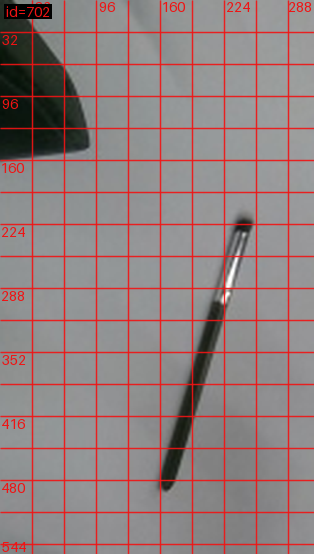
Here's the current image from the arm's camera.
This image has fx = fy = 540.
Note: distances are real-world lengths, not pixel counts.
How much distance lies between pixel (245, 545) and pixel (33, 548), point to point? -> about 17.4 cm
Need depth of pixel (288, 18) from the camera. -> about 33.0 cm
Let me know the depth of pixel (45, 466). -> about 21.3 cm
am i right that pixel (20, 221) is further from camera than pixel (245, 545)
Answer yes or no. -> no
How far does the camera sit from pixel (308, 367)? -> about 37.5 cm
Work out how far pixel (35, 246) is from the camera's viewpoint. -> about 20.7 cm
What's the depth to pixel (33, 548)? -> about 20.9 cm
